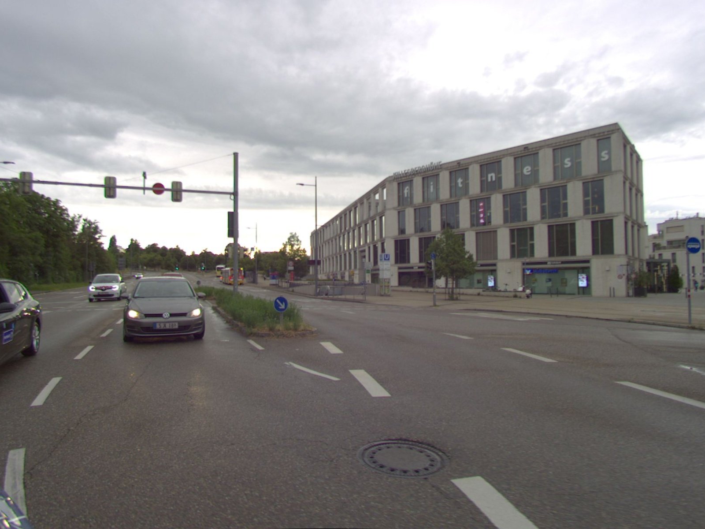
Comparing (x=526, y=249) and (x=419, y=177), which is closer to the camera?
(x=526, y=249)

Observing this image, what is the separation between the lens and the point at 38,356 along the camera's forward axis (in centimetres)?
827

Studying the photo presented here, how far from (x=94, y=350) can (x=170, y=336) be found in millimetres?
1629

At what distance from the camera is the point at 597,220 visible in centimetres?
4496

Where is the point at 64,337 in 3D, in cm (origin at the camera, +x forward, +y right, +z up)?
(1162, -790, -195)

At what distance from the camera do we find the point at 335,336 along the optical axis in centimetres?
1224

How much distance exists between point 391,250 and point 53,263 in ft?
156

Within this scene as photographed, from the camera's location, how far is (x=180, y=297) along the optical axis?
39.5ft

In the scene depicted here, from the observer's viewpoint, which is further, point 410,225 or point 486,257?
point 410,225

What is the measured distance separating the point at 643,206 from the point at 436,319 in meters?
49.2

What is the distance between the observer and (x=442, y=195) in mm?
57235

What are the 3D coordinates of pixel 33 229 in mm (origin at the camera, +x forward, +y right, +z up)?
(54283, -40934, 4352)

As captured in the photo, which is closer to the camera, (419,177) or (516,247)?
(516,247)

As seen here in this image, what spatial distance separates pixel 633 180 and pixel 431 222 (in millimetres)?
22691

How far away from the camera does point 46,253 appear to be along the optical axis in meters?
60.8

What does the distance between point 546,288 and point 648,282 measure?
76.5ft

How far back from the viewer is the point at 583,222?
45.7m

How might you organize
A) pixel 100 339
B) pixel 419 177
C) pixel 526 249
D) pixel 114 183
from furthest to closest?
pixel 419 177 → pixel 526 249 → pixel 114 183 → pixel 100 339

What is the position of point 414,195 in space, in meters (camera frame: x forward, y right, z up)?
(60.42, 8.42, 9.10)

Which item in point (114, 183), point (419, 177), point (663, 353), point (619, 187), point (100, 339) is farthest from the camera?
point (419, 177)

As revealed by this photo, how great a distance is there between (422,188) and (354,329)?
159ft

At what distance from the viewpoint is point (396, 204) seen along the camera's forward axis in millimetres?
62802

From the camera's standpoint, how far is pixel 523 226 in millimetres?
49927
